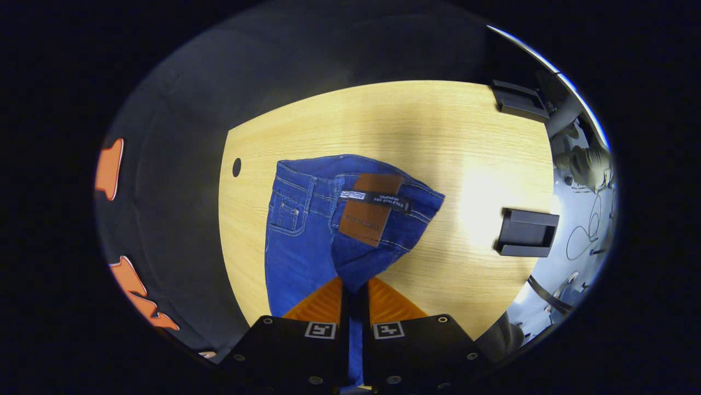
**Estimate the camera's range to the spot at (377, 302). Measure in inches.**
3.7

**Estimate the camera's range to the spot at (311, 326). Measure in inches.**
2.5

**Estimate the camera's range to the spot at (398, 299). Measure in inches.**
3.8

**Estimate the camera's range to the spot at (323, 319). Measure in inches.**
2.9

**Estimate the camera's range to the spot at (341, 288). Measure in inches.**
4.7

**Estimate the camera's range to the spot at (326, 287). Measure in inches.**
4.7

**What distance separates the spot at (332, 287) from the camera? Measure in inches.**
4.7

